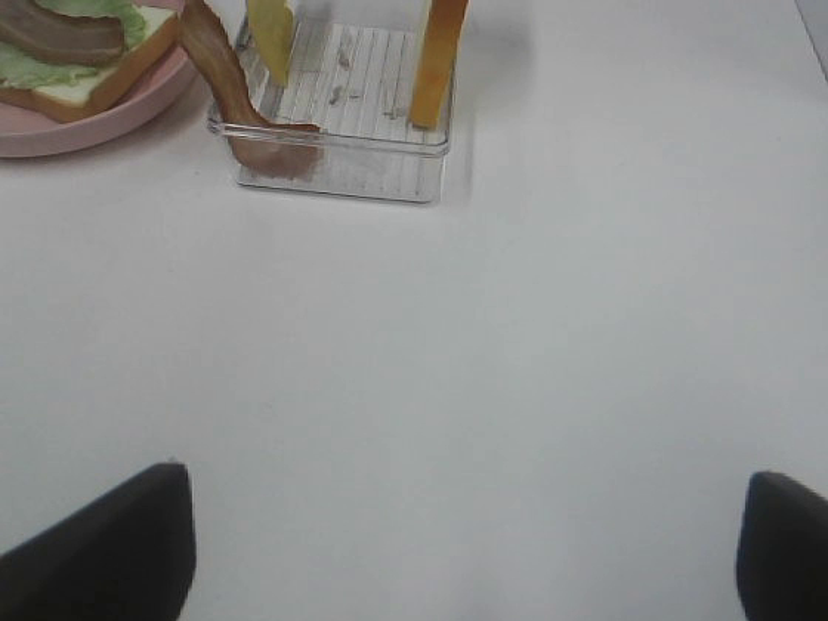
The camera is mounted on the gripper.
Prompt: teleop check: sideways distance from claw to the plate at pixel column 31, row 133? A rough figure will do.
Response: left by 24 centimeters

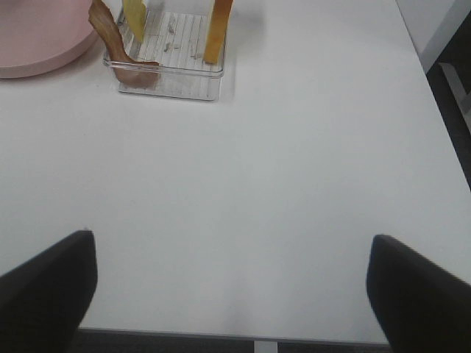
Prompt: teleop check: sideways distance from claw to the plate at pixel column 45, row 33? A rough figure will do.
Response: left by 22 centimeters

